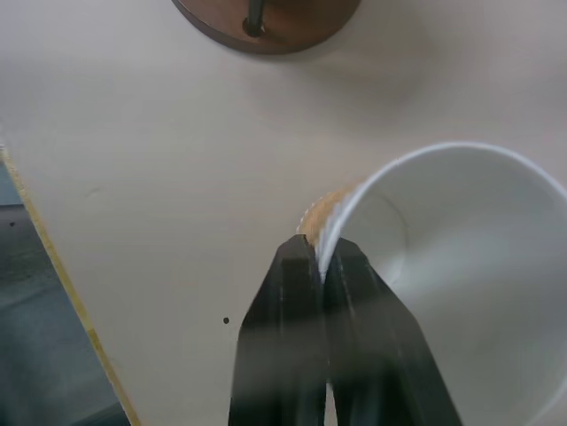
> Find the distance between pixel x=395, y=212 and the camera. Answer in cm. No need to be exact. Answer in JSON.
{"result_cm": 15}
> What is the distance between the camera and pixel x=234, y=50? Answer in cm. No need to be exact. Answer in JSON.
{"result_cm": 17}
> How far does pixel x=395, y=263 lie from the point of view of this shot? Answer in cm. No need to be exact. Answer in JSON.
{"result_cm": 15}
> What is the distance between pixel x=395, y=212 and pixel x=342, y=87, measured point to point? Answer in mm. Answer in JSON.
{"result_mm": 74}
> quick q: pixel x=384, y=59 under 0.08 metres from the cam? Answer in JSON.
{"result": false}
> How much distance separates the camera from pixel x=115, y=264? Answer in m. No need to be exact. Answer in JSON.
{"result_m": 0.17}
